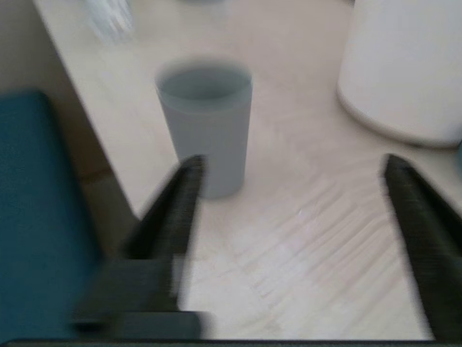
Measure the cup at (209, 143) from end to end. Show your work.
Actual span ≈ 12.8 cm
Edges: (202, 62), (214, 198)
Span in pixels = sqrt((214 - 202)^2 + (198 - 62)^2) = 137 px
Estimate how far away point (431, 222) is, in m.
0.096
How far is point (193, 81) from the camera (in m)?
0.287
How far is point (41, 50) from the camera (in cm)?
95.8
